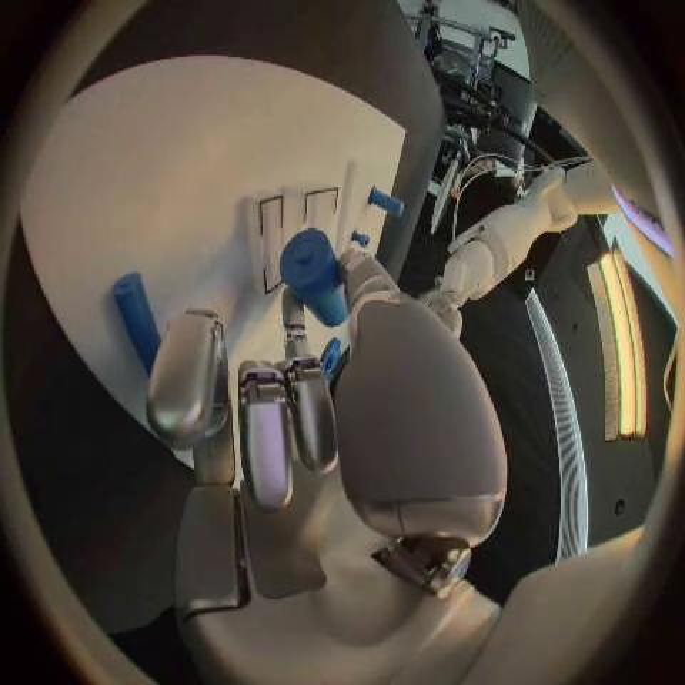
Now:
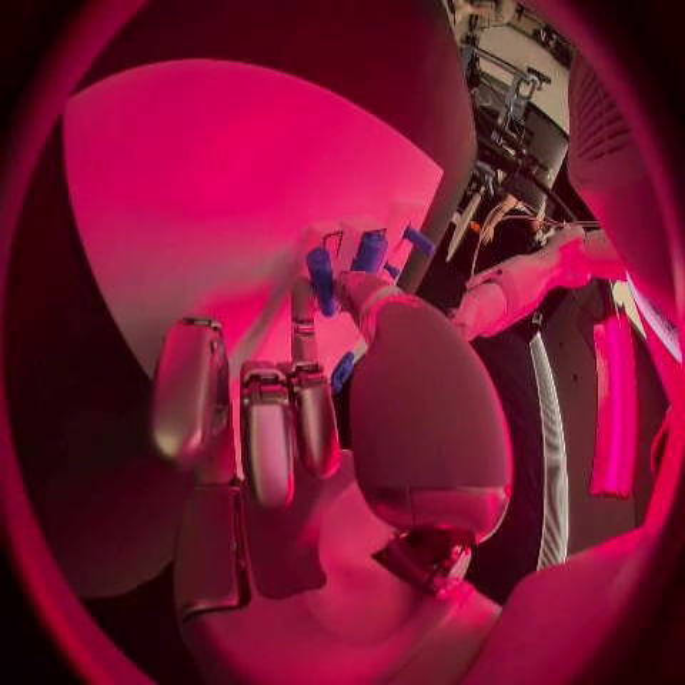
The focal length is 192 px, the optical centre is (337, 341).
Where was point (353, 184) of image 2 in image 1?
[290, 146]
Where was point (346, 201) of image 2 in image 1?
[286, 166]
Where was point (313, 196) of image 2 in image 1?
[243, 165]
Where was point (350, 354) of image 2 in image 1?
[336, 340]
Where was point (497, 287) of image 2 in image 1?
[481, 245]
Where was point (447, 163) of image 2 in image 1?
[409, 122]
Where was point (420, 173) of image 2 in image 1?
[376, 131]
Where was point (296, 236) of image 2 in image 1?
[231, 210]
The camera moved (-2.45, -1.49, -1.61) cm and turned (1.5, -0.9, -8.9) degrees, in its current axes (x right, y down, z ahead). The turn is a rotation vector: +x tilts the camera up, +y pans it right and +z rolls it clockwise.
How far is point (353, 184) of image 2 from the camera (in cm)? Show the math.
Match in image 1: (290, 146)
Lens distortion: too large to triangulate
Estimated depth ≈ 12.1 cm
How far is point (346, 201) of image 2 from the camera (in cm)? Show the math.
Match in image 1: (286, 166)
Lens distortion: too large to triangulate
Estimated depth ≈ 12.7 cm
